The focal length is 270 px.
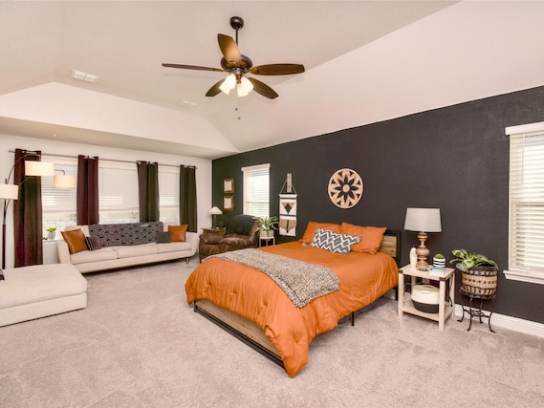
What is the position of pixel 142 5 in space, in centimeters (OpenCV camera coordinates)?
(-106, -164, 223)

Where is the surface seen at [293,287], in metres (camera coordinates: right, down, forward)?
(0.19, 0.73, 2.34)

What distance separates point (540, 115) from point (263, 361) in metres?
3.61

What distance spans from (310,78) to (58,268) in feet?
14.1

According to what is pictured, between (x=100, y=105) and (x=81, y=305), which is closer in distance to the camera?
(x=81, y=305)

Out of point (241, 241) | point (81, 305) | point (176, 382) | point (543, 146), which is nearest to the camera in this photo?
point (176, 382)

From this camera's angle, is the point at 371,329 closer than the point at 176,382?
No

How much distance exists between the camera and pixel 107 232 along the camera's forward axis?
5325 mm

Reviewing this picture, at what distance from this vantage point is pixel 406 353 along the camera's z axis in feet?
7.82

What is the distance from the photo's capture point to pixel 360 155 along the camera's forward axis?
4168 mm

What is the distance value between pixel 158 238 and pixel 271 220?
2.44m

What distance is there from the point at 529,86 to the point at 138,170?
6.51 m

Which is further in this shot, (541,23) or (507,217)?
(507,217)

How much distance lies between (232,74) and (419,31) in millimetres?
1801

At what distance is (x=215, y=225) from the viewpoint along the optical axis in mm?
7012

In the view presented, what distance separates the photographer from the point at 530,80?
8.66ft

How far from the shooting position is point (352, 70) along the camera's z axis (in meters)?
3.17

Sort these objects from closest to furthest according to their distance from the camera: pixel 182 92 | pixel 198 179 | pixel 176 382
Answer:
1. pixel 176 382
2. pixel 182 92
3. pixel 198 179

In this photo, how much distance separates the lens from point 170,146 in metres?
5.57

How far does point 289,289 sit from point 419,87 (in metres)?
2.77

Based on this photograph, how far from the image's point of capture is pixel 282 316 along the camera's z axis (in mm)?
2153

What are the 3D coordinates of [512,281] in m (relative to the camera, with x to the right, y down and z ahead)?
(2.61, 0.84, 2.85)

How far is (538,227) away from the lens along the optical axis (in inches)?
107
